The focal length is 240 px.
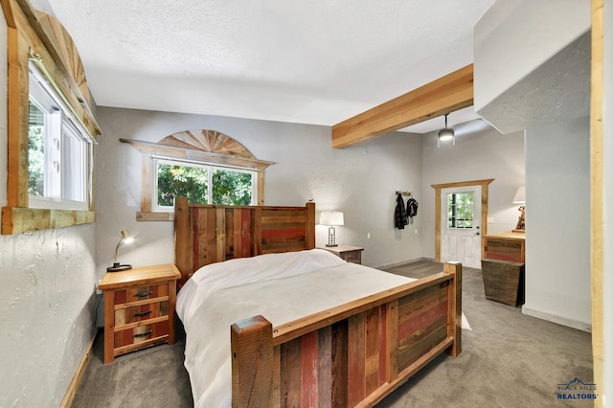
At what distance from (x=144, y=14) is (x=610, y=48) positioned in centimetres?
206

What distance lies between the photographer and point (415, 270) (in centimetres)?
475

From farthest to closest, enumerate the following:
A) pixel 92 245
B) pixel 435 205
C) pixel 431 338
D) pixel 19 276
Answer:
pixel 435 205 → pixel 92 245 → pixel 431 338 → pixel 19 276

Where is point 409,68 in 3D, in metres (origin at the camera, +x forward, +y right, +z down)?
(2.15, 0.91, -1.20)

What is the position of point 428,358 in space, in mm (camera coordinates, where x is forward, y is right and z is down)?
(1810, 908, 1150)

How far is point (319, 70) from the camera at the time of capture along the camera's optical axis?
2.10 meters

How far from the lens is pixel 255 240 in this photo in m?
3.01

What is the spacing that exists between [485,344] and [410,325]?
1178 mm

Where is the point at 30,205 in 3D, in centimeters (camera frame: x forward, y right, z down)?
(125, -141, 1)

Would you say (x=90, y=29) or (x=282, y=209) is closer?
(x=90, y=29)

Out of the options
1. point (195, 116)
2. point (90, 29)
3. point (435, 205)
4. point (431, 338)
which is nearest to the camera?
point (90, 29)

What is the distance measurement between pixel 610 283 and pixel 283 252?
280 centimetres

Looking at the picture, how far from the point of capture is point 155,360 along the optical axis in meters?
2.02

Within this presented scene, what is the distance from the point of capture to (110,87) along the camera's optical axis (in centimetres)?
214

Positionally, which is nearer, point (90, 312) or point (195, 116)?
point (90, 312)

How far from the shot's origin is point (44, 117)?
1502 millimetres

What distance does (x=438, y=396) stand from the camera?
164cm

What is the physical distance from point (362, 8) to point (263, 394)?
6.76 ft

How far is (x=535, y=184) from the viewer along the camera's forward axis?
114 inches

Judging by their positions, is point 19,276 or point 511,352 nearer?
point 19,276

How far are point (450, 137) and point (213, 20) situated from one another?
3.53 m

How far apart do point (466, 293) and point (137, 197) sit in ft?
14.8

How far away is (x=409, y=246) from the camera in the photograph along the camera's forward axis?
17.9ft
